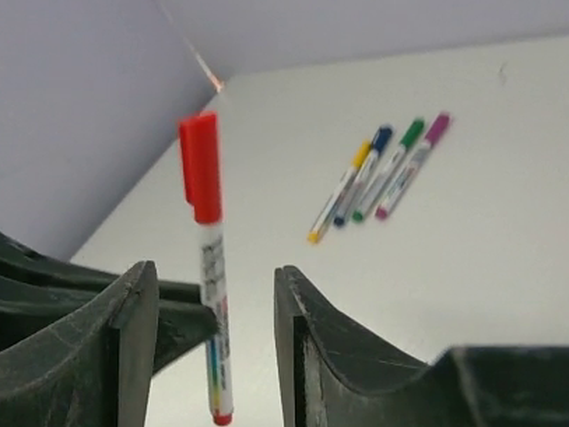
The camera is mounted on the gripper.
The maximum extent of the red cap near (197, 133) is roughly 4 cm.
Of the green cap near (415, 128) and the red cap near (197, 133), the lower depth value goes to the red cap.
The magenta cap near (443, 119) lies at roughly 57 cm from the camera.
